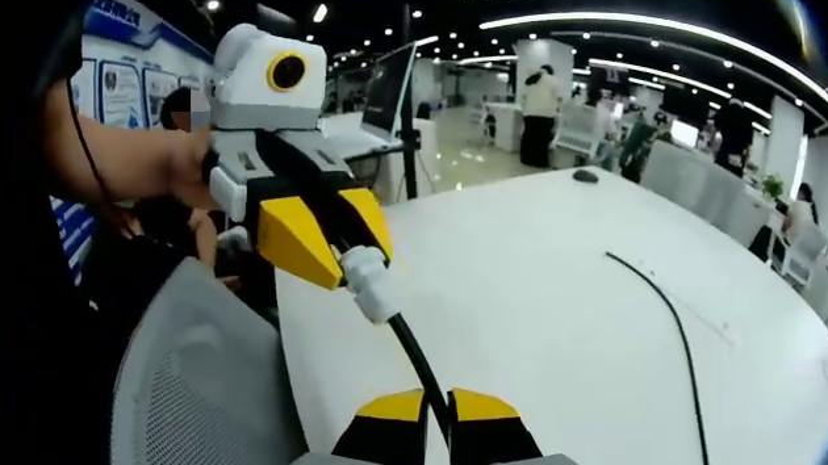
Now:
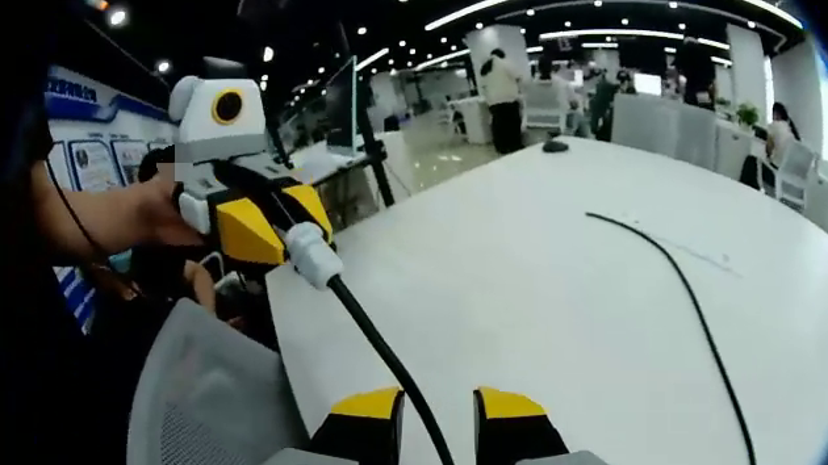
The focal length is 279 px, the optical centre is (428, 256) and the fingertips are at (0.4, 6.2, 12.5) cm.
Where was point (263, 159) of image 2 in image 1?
[314, 139]
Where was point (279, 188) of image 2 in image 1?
[335, 189]
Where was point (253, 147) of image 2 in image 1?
[305, 123]
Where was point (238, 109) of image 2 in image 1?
[298, 78]
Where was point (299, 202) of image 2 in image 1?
[359, 215]
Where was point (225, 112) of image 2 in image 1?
[282, 77]
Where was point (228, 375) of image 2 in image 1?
[224, 345]
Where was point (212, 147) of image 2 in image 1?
[259, 115]
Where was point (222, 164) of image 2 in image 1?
[267, 137]
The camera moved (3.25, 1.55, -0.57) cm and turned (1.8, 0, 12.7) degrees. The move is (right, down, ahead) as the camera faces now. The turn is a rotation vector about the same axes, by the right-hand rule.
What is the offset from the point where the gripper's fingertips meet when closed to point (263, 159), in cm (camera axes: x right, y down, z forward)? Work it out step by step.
In image 1: (314, 139)
Lens distortion: too large to triangulate
Depth by eye ≈ 18.2 cm
Right of the camera ≈ -13.0 cm
Down from the camera ≈ -7.6 cm
Offset = (right, down, depth) − fingertips = (-13.0, -7.6, 18.2) − (0.4, 6.2, 12.5) = (-13.4, -13.8, 5.7) cm
Would closing now pinch that exact spot? no
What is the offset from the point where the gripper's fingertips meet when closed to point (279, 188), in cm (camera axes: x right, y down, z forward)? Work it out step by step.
In image 1: (335, 189)
Lens distortion: too large to triangulate
Depth by eye ≈ 15.0 cm
Right of the camera ≈ -9.1 cm
Down from the camera ≈ -4.2 cm
Offset = (right, down, depth) − fingertips = (-9.1, -4.2, 15.0) − (0.4, 6.2, 12.5) = (-9.5, -10.4, 2.5) cm
Would closing now pinch that exact spot? no
